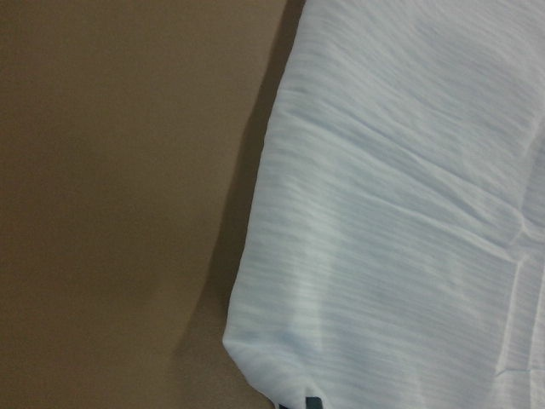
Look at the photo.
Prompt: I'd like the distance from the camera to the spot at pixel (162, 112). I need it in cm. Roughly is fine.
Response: around 16 centimeters

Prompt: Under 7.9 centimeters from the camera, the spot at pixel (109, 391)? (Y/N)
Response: N

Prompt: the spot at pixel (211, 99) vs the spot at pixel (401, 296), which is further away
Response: the spot at pixel (401, 296)

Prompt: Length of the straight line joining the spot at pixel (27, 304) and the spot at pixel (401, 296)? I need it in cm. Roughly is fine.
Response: around 16 centimeters

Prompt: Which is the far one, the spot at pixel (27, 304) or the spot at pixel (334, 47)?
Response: the spot at pixel (334, 47)

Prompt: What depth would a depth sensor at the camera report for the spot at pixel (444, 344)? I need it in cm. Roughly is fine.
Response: around 21 centimeters

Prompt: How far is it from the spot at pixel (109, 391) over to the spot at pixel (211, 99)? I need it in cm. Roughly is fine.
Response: around 13 centimeters

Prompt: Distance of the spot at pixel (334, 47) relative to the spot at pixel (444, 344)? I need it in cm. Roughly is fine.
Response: around 16 centimeters

